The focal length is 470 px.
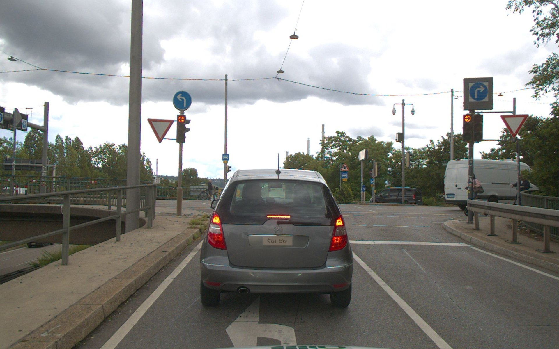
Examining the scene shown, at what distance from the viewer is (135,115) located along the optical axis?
11.5 meters

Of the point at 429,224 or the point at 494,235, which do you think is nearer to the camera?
the point at 494,235

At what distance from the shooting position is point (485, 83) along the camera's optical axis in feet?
50.5

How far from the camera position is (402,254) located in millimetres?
9421

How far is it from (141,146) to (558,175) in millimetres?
13100

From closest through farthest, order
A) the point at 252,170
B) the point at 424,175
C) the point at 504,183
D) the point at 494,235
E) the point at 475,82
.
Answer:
1. the point at 252,170
2. the point at 494,235
3. the point at 475,82
4. the point at 504,183
5. the point at 424,175

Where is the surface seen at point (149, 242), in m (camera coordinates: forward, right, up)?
(9.02, -2.59, -1.30)

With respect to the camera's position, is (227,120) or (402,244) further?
(227,120)

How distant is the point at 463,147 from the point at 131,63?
146ft

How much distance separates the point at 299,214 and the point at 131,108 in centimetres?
752

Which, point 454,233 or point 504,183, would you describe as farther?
point 504,183

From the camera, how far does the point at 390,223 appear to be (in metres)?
16.4

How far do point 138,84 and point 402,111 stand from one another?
21.2m

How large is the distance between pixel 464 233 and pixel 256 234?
29.8 ft

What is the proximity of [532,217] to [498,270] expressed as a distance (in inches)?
97.7

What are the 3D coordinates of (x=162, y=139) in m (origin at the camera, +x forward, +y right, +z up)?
(15.03, -3.90, 0.97)

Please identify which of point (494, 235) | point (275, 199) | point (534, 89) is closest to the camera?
point (275, 199)

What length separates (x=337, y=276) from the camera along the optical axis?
505 centimetres

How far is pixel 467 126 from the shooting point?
606 inches

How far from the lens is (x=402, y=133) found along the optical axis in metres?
29.3

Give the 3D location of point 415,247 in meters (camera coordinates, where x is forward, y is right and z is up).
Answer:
(10.31, 2.89, -1.60)

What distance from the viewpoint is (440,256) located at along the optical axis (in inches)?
358

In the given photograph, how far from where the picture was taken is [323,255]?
5.05 metres
